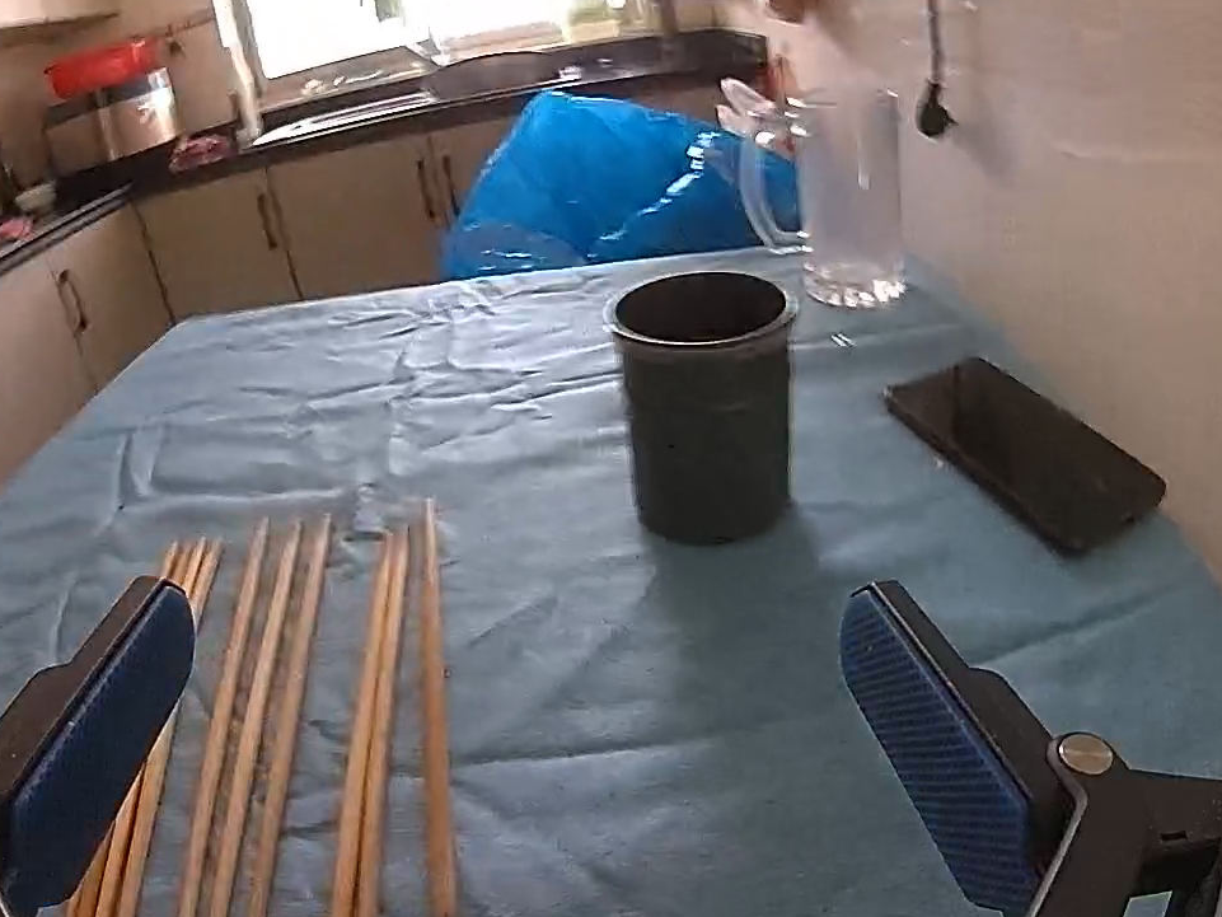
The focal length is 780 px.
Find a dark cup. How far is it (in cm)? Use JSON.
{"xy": [697, 410], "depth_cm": 29.9}
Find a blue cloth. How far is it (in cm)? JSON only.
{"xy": [711, 910], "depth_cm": 17.6}
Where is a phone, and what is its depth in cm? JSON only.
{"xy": [1064, 478], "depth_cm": 29.5}
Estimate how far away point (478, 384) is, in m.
0.512
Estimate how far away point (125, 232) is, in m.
1.607
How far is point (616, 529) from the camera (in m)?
0.352
